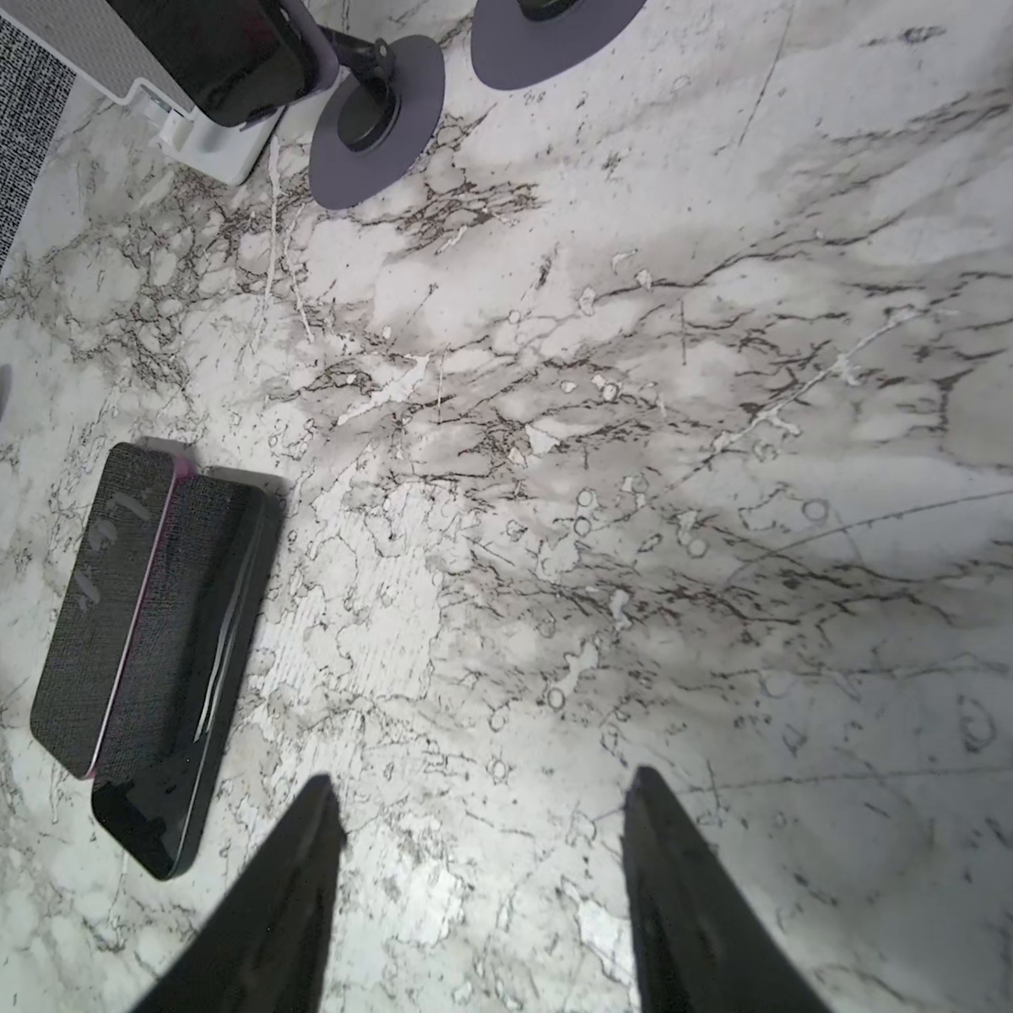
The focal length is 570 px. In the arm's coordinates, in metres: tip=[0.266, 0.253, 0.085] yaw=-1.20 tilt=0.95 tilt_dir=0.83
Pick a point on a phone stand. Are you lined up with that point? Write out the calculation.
Phone stand: pixel (534, 40)
Where the gripper would land if it went straight down: (599, 768)
Gap right in the picture ≈ 0.000 m
Gap up in the picture ≈ 0.251 m
Picture right, in the arm's axes = (cos(yaw), sin(yaw)) = (cos(-1.20), sin(-1.20)) = (0.362, -0.932)
Picture up, in the arm's axes = (-sin(yaw), cos(yaw)) = (0.932, 0.362)
Move = gap right * picture right + gap up * picture up = 0.000 * (0.362, -0.932) + 0.251 * (0.932, 0.362) = (0.234, 0.091) m
New position = tip + move = (0.266, 0.253) + (0.234, 0.091) = (0.500, 0.344) m
Length of the move = sqrt(0.234^2 + 0.091^2) = 0.251 m
Lined up (within 0.02 m)? 0.251 >= 0.02, so no
